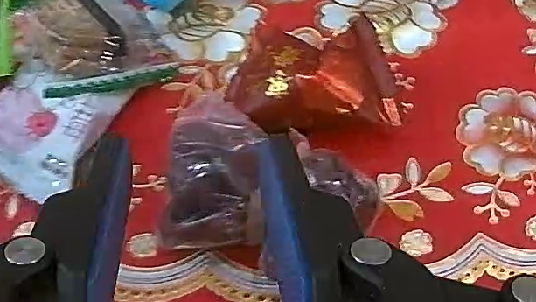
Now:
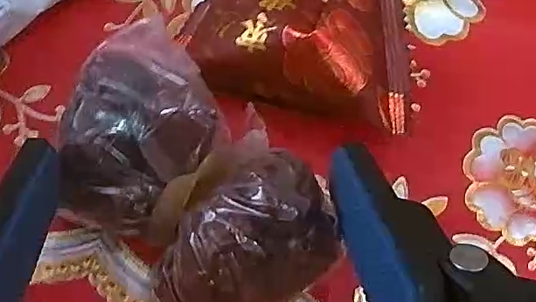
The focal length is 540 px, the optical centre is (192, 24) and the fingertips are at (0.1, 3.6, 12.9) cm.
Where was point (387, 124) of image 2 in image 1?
[387, 121]
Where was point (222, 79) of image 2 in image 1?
[263, 123]
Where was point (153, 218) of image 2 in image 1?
[248, 225]
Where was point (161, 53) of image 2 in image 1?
[220, 113]
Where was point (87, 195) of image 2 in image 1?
[194, 222]
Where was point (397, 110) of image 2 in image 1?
[392, 109]
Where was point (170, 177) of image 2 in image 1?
[251, 192]
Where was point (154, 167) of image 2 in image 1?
[239, 189]
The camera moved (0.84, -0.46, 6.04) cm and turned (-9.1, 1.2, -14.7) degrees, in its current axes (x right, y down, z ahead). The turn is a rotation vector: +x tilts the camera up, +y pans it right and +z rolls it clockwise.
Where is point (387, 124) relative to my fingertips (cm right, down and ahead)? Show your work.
In image 1: (387, 121)
Lens distortion: too large to triangulate
Depth ≈ 14.0 cm
Right of the camera ≈ 5.4 cm
Down from the camera ≈ 2.8 cm
Offset = (right, down, depth) − fingertips = (5.4, 2.8, 14.0) − (0.1, 3.6, 12.9) = (5.3, -0.8, 1.1) cm
Between the fingers? no
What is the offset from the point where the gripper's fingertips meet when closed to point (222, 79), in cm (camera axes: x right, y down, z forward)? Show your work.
In image 1: (263, 123)
Lens distortion: too large to triangulate
Depth ≈ 15.9 cm
Right of the camera = (x − centre x) × depth ÷ focal length = (222 − 192) × 15.9 ÷ 540 = 0.9 cm
Down from the camera = (y − centre y) × depth ÷ focal length = (79 − 24) × 15.9 ÷ 540 = 1.6 cm
Offset = (right, down, depth) − fingertips = (0.9, 1.6, 15.9) − (0.1, 3.6, 12.9) = (0.8, -2.0, 3.0) cm
Between the fingers? no
